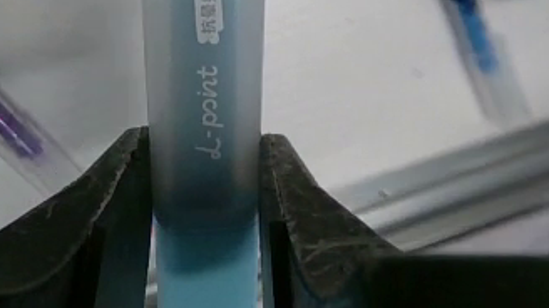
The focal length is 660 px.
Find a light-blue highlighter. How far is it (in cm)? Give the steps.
Pixel: (203, 51)
Opposite edges: (147, 103), (260, 103)
Span in pixels = 260 − 147 = 113 px
Real span ≈ 2.2 cm
Distance from the camera = focal length × real span ÷ span in pixels = 660 × 2.2 ÷ 113 = 12.8 cm
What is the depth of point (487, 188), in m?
0.281
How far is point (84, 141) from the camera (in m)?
0.216
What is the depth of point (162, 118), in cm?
12.7
